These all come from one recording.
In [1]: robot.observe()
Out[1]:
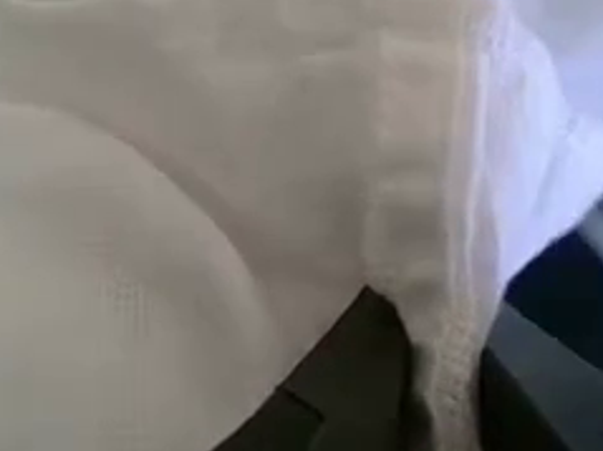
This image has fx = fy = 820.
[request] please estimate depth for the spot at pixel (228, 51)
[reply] 14 cm
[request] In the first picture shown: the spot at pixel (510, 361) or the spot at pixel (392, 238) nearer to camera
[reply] The spot at pixel (510, 361)
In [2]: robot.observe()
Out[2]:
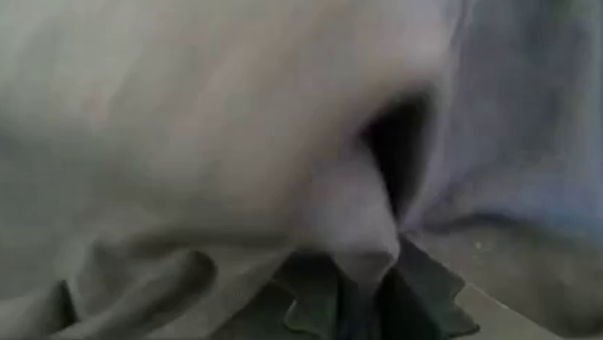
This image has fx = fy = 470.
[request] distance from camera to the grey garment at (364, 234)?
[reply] 8 cm
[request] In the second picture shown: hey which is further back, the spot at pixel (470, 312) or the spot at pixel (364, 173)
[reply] The spot at pixel (364, 173)
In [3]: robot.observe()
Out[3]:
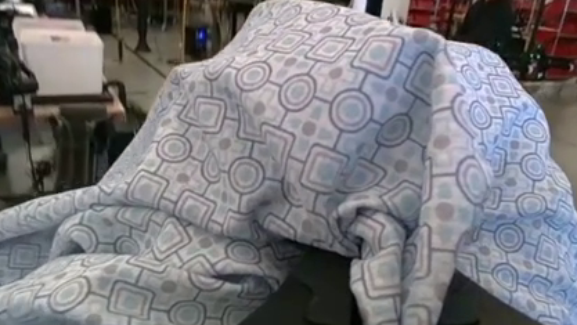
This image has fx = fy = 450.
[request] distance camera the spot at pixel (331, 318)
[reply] 6 cm
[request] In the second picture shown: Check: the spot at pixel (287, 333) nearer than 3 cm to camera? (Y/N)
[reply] N
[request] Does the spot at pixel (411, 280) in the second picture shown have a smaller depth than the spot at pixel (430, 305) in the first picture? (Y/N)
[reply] Y
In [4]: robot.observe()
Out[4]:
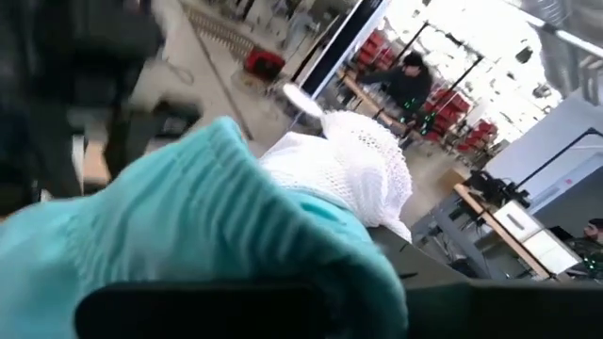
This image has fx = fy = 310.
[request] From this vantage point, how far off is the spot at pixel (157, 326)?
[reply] 4 cm
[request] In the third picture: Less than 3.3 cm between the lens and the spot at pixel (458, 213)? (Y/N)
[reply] N
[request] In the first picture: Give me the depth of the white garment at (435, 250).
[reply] 10 cm
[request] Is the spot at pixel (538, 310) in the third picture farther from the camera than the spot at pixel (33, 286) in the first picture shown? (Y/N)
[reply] N
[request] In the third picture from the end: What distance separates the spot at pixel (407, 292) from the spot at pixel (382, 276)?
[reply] 1 cm
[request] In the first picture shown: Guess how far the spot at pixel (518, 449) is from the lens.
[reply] 8 cm
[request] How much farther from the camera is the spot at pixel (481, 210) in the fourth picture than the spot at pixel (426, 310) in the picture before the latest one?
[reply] 247 cm
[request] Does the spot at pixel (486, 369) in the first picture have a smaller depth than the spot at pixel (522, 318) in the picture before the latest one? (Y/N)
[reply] N
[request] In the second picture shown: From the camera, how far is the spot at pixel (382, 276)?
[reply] 8 cm
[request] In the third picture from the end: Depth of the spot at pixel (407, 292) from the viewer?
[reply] 7 cm
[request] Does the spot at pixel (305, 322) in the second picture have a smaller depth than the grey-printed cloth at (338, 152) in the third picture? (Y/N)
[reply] Y
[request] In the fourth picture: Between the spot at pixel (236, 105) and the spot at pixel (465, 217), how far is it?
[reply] 249 cm
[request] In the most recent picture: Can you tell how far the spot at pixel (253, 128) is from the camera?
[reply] 308 cm
